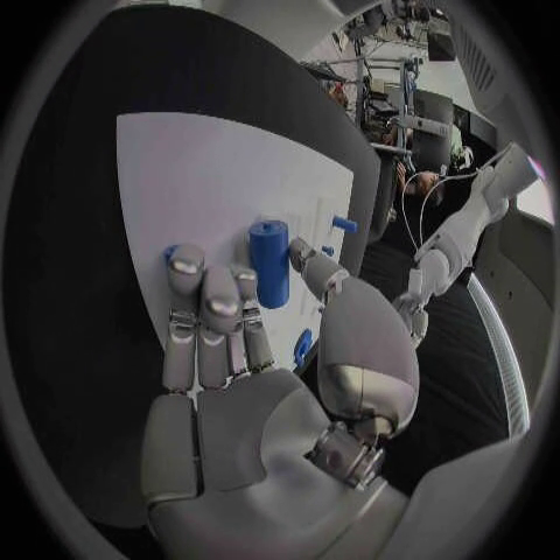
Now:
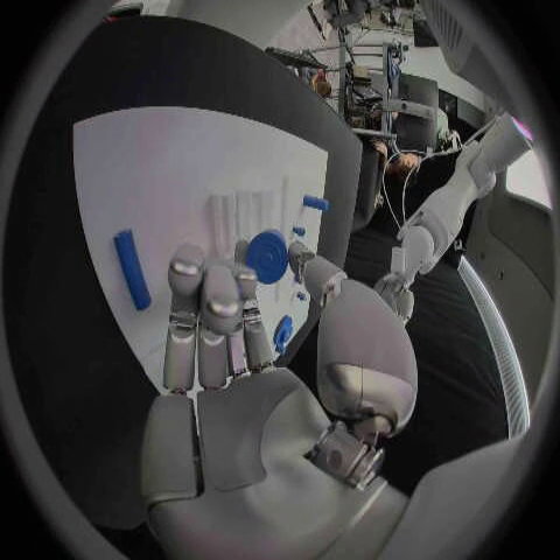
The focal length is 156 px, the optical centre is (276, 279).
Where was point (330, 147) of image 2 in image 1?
[355, 168]
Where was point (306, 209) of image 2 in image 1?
[333, 229]
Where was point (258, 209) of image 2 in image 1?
[295, 229]
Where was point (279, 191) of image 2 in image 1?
[313, 212]
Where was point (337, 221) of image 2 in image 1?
[356, 237]
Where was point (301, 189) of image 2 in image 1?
[330, 211]
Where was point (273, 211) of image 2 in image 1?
[307, 231]
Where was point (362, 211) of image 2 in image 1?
[375, 225]
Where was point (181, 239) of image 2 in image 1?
[226, 257]
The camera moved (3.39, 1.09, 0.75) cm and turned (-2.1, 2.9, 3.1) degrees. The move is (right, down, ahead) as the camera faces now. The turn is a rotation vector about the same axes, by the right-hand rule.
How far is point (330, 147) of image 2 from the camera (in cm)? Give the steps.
Match in image 1: (355, 168)
Lens distortion: too large to triangulate
Estimated depth ≈ 29.4 cm
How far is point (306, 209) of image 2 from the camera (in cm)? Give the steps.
Match in image 1: (333, 229)
Lens distortion: too large to triangulate
Estimated depth ≈ 27.4 cm
